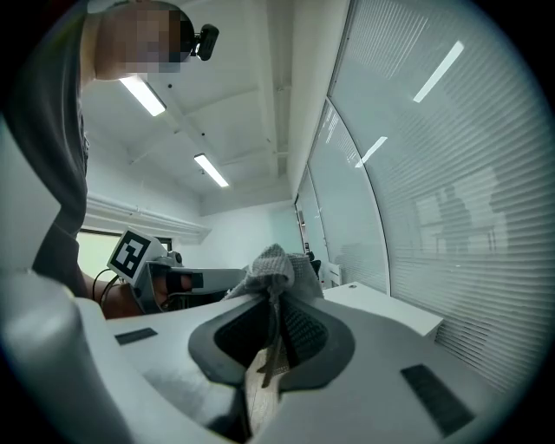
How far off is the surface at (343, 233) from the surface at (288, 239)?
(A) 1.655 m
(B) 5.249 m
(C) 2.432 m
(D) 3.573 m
C
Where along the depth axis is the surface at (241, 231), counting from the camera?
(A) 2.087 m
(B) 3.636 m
B
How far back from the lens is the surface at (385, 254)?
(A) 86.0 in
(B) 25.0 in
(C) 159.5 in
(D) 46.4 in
B
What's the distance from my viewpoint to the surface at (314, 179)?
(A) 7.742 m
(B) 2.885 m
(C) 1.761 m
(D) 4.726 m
C
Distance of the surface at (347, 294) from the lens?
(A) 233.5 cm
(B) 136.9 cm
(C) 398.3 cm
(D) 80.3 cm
D
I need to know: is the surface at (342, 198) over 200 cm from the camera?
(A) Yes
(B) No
B
